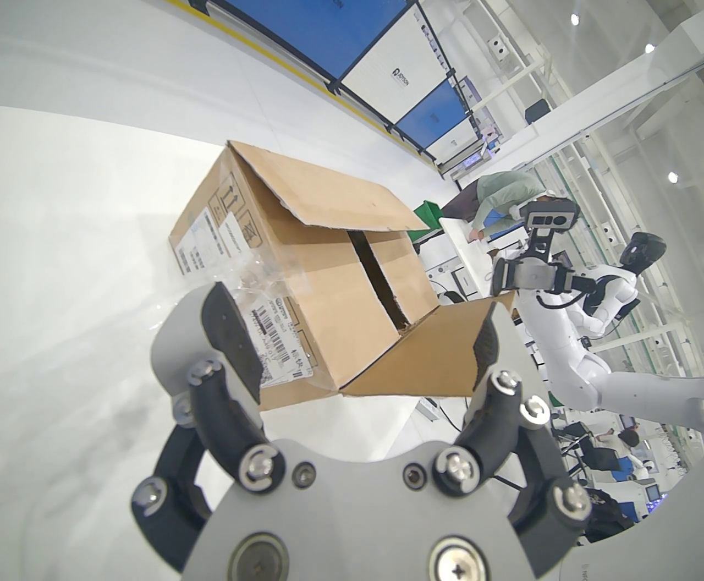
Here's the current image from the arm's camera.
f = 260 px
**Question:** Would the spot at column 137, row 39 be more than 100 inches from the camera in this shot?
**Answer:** no

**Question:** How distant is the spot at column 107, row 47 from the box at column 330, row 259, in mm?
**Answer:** 1694 millimeters

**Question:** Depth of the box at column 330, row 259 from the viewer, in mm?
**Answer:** 261 millimeters

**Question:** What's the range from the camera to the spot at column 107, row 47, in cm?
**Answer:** 101.8 centimeters

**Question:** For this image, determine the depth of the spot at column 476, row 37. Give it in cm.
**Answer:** 444.9 centimeters

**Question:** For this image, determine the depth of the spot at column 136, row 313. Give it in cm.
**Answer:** 26.0 centimeters

